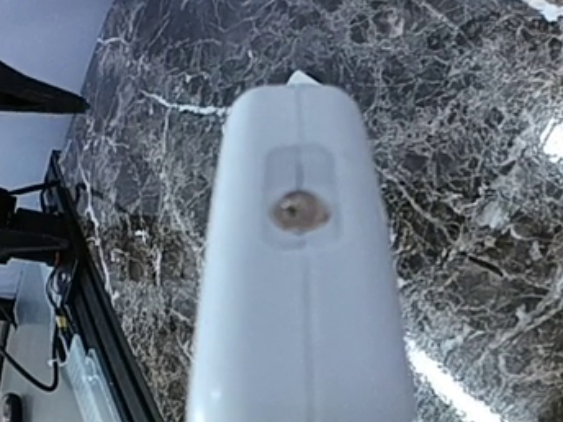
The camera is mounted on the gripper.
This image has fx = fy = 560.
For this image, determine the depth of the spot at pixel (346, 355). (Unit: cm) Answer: About 4.7 cm.
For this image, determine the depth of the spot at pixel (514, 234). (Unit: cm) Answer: About 19.3 cm.
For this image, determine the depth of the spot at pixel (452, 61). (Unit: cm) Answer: About 23.0 cm.
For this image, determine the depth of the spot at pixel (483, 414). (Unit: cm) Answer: About 18.9 cm.
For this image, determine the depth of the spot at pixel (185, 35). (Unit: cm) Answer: About 47.3 cm.
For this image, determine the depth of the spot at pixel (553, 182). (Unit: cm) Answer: About 18.3 cm.
